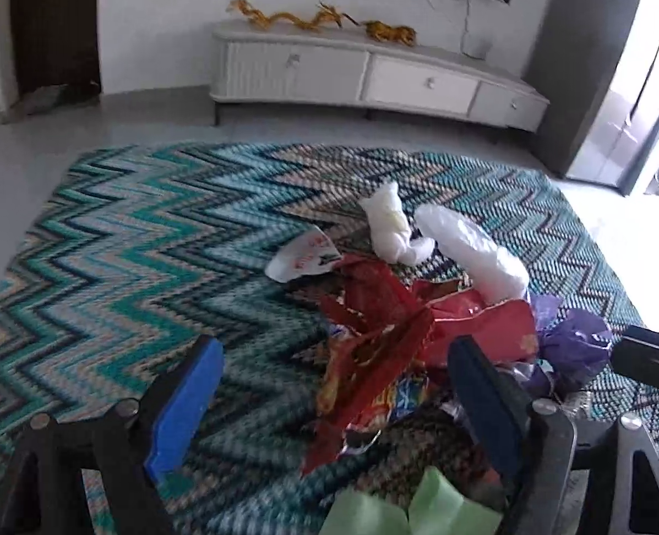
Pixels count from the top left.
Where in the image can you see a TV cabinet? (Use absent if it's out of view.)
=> <369, 78>
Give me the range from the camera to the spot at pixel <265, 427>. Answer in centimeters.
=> 15 cm
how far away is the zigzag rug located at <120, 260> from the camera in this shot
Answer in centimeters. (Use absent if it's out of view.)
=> 20 cm
